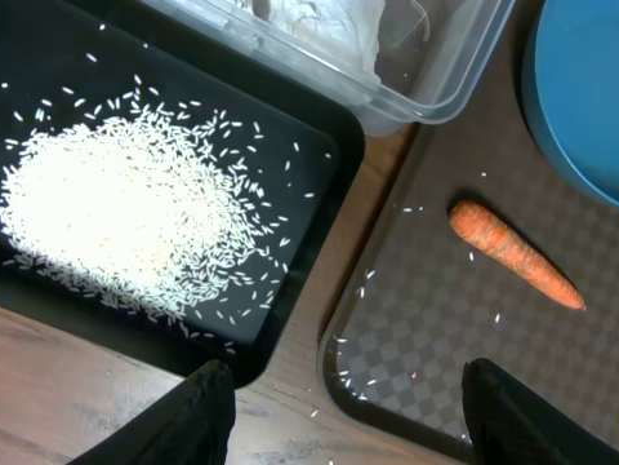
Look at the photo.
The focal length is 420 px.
Q1. To keep clear of the carrot, which way should the gripper head, right or left, from the camera's view?
A1. Left

Q2. Hooking the dark brown serving tray @ x=412, y=328 and towing it rightward across the picture would take it which way, away from the centre or toward the centre?
A2. Away from the centre

